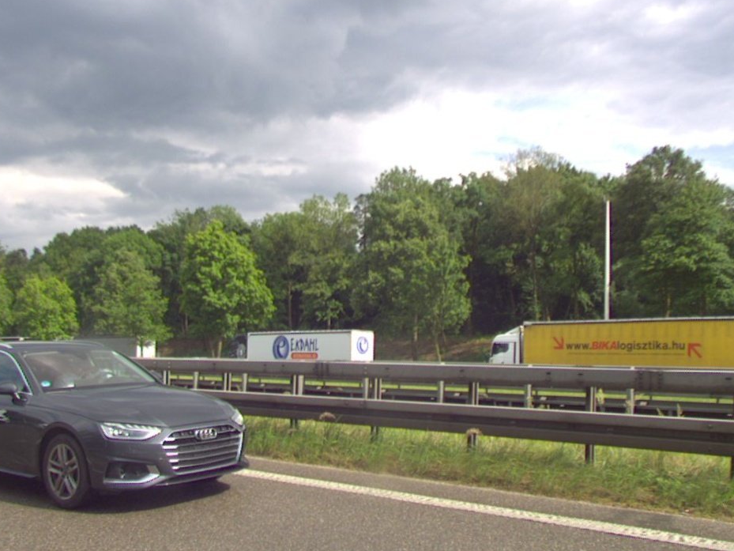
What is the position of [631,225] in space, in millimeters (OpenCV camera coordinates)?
(19191, -3430, 59646)

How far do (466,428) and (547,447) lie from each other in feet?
3.00

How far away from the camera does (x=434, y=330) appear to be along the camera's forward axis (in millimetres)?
40897

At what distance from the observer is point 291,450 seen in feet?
30.8

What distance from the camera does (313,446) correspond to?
928cm

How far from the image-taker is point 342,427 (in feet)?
31.4

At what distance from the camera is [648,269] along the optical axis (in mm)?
54427

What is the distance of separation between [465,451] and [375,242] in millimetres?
60441

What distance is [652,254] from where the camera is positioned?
53750 mm

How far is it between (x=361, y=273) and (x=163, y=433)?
62641 millimetres

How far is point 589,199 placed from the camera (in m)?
65.9

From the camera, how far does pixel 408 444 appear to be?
29.9 feet

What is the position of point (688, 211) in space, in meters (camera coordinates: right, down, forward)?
(20.91, -3.96, 53.88)

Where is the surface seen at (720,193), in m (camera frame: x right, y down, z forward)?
(23.42, -5.24, 55.13)

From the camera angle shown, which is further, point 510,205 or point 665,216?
point 510,205

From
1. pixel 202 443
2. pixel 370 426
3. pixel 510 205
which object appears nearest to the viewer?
pixel 202 443

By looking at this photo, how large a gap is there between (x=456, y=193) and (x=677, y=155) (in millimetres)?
23683

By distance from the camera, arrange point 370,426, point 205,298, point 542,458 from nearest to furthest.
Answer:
point 542,458 → point 370,426 → point 205,298

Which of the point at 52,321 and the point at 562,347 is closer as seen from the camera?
the point at 562,347

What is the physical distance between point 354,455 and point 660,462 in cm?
322

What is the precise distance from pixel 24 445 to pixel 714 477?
6.14 m

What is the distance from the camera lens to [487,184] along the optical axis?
8160cm

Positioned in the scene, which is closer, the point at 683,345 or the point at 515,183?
the point at 683,345
